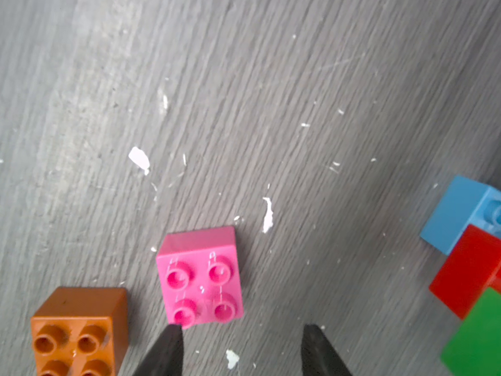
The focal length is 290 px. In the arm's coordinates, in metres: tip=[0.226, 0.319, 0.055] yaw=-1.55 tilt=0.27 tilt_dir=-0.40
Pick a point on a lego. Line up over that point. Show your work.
Lego: at (199, 274)
Going straight down, the gripper lands at: (245, 269)
Error right in the image: about -0.020 m
Error up in the image: about 0.008 m
Image right, in the arm's axes = (cos(yaw), sin(yaw)) = (cos(-1.55), sin(-1.55)) = (0.021, -1.000)
Image up, in the arm's axes = (-sin(yaw), cos(yaw)) = (1.000, 0.021)
Move = error right * image right + error up * image up = -0.020 * (0.021, -1.000) + 0.008 * (1.000, 0.021) = (0.008, 0.020) m
New position = tip + move = (0.226, 0.319) + (0.008, 0.020) = (0.234, 0.339) m
Distance to move = sqrt(0.008^2 + 0.020^2) = 0.022 m
Lined up before the move (within 0.02 m)? 0.022 >= 0.02, so no
